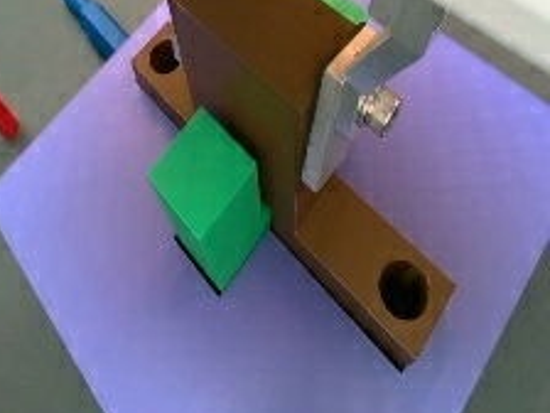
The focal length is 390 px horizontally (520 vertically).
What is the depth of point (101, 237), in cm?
20.1
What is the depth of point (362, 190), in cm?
19.3
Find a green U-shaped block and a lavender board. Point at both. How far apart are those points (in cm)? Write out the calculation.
Green U-shaped block: pixel (207, 183), depth ≈ 14.3 cm
Lavender board: pixel (266, 382), depth ≈ 16.7 cm
Gap in the image plane ≈ 7.0 cm
Depth gap = 16.7 − 14.3 = 2.4 cm
Straight-line distance = √(gap in the image plane² + depth gap²) = √(7.0² + 2.4²) = 7.4 cm
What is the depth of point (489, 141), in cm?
19.2
